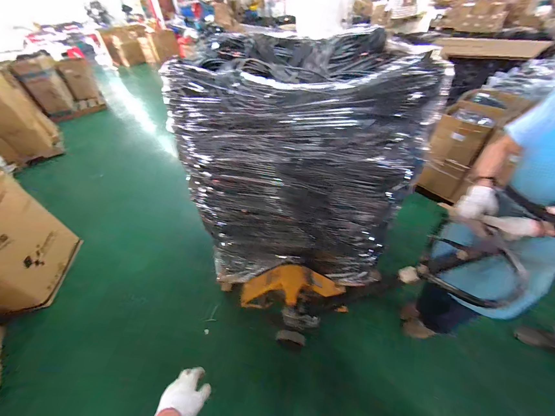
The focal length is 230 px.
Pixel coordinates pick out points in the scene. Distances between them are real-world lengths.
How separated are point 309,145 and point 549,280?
1.058 meters

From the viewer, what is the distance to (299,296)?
4.233 feet

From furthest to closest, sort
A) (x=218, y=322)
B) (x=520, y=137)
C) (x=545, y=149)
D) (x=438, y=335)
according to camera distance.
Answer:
(x=218, y=322), (x=438, y=335), (x=520, y=137), (x=545, y=149)

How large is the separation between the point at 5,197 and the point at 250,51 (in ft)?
5.531

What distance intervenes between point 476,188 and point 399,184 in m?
0.259

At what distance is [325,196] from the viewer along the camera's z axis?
115.0cm

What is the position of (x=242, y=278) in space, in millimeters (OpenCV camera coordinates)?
(-232, 474, 1566)

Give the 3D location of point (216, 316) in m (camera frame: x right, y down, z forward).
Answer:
(-0.414, 0.743, 1.599)

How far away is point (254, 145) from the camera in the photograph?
3.231 feet

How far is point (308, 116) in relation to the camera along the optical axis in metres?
0.943

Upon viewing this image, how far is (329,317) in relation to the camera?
1250mm

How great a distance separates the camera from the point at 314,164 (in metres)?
1.072

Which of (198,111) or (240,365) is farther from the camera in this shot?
(240,365)

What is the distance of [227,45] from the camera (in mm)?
1395

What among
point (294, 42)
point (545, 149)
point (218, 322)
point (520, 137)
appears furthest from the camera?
point (218, 322)

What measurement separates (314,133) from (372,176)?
0.315 m

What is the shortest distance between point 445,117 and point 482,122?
25.6 centimetres

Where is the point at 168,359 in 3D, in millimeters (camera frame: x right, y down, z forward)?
(-692, 958, 1481)

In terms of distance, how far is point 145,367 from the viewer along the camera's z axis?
4.817ft

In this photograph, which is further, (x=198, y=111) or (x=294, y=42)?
(x=294, y=42)

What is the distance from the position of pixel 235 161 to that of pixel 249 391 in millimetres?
1337

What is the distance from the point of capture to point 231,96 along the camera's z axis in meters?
0.853

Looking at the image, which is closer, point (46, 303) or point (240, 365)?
point (240, 365)
